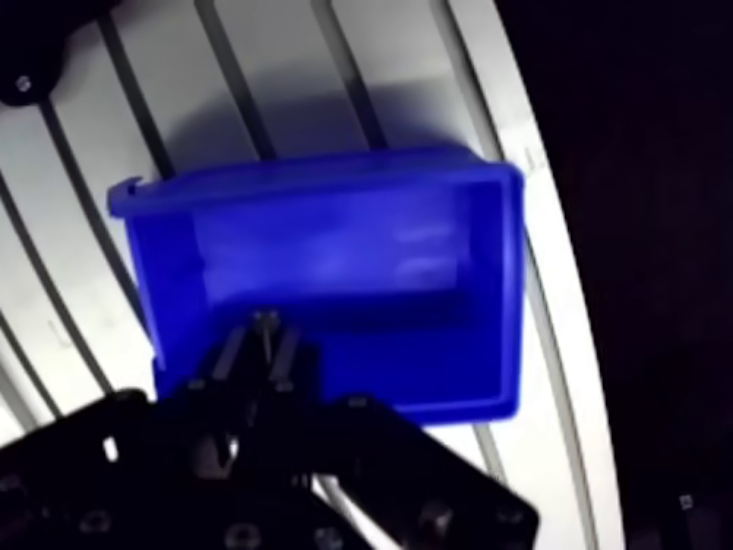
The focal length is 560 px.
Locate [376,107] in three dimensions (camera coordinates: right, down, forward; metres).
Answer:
(0.005, -0.077, 0.249)

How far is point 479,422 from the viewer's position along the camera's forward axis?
0.723 ft

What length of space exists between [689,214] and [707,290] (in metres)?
0.23

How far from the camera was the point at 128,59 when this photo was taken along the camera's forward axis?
247mm

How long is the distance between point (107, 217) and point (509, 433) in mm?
253

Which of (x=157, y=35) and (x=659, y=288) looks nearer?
(x=157, y=35)

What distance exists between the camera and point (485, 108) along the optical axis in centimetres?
25.8

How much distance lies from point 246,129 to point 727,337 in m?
1.53

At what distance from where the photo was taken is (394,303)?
28.2cm

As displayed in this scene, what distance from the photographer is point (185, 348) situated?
27.0 cm

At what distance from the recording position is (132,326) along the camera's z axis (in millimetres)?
291

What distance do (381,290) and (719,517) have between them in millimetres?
1067

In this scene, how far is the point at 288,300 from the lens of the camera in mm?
284

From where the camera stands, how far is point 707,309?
1.29 meters

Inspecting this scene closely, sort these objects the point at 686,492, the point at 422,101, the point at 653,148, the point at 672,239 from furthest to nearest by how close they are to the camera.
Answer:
the point at 672,239 → the point at 653,148 → the point at 686,492 → the point at 422,101

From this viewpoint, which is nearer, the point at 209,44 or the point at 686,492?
the point at 209,44

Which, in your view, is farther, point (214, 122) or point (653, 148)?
point (653, 148)

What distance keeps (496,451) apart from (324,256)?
0.15 metres

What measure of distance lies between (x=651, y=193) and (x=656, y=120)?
0.17 meters

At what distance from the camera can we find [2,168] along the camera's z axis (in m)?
0.26

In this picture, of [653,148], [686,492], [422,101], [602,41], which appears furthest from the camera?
[653,148]

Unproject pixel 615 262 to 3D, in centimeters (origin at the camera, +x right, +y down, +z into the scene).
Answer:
(59.2, -3.2, 124.5)

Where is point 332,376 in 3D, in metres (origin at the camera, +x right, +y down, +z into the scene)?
(-0.015, 0.045, 0.247)
